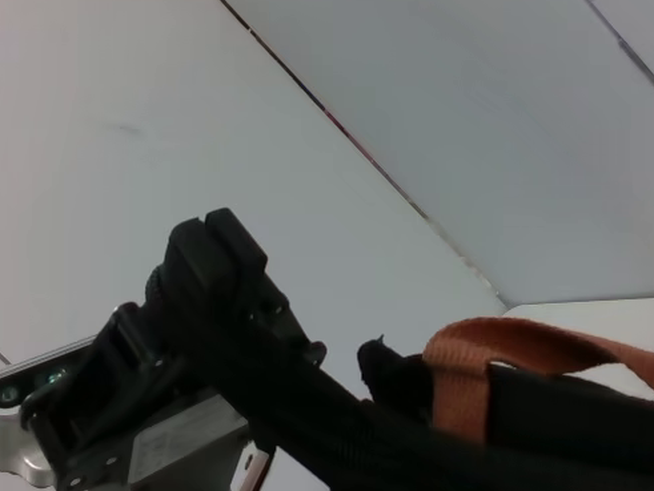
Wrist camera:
| camera proximity point (63,236) vs point (596,170) | point (596,170) |
| camera proximity point (332,36) vs point (640,35) | point (640,35) |
| camera proximity point (580,111) vs point (191,49) | point (580,111) |
| point (89,20) range from camera | 80.8 centimetres |
